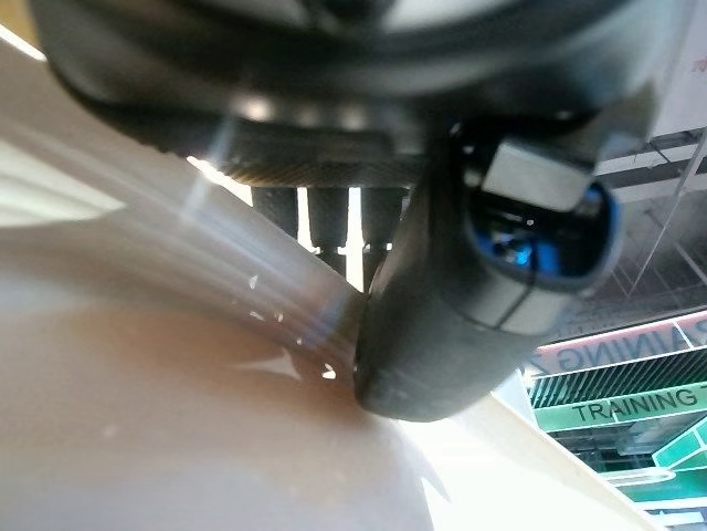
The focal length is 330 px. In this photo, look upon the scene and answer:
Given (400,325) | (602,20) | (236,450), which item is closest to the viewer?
(602,20)

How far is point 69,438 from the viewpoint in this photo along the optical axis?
0.076 meters

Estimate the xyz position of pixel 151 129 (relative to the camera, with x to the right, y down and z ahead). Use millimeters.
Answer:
(-36, -25, 56)

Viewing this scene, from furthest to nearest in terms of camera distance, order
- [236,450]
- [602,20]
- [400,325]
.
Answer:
[236,450]
[400,325]
[602,20]

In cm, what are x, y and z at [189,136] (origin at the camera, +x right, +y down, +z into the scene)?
(-3.0, -2.4, 5.7)

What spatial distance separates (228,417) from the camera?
9.3 centimetres

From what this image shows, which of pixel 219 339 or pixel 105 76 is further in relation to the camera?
pixel 219 339

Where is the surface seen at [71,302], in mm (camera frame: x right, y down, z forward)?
(-78, 6, 89)

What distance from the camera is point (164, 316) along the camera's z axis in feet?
0.316

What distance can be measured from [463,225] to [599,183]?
2.4 centimetres

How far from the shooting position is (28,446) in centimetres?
7.2

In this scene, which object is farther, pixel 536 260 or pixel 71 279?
pixel 71 279

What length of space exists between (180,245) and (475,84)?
81 mm

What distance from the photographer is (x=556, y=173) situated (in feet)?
0.159

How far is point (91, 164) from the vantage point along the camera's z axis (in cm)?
7.7

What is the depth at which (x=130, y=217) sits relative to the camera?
86 millimetres

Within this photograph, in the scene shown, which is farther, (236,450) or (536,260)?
(236,450)

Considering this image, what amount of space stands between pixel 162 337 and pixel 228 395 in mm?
24

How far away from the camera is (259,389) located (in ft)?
0.330

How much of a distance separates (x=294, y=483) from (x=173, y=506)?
0.029 metres

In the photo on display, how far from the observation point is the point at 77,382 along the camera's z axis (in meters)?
0.081

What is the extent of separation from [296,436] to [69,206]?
0.084m

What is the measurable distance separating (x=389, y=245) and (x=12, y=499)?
0.106 m
